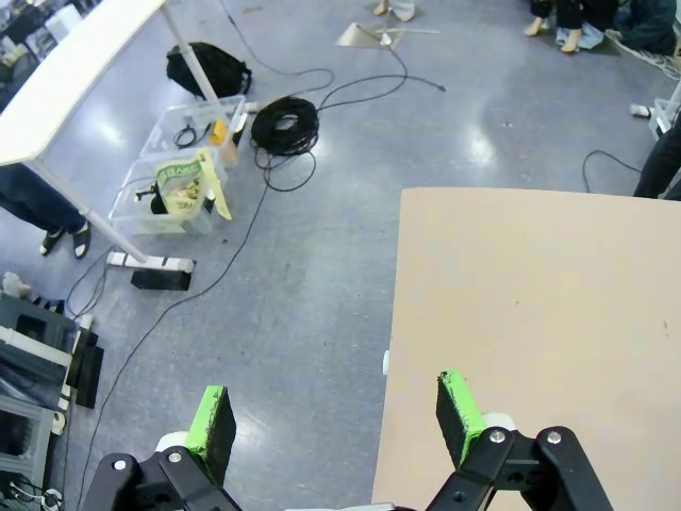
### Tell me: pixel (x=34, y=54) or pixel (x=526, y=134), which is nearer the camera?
pixel (x=526, y=134)

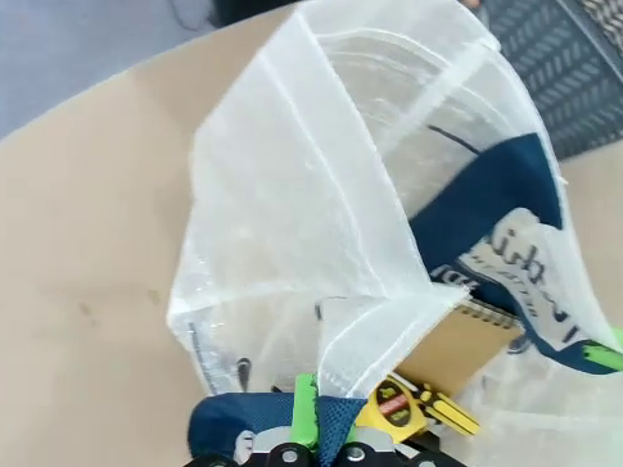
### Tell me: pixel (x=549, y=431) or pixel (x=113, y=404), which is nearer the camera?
pixel (x=113, y=404)

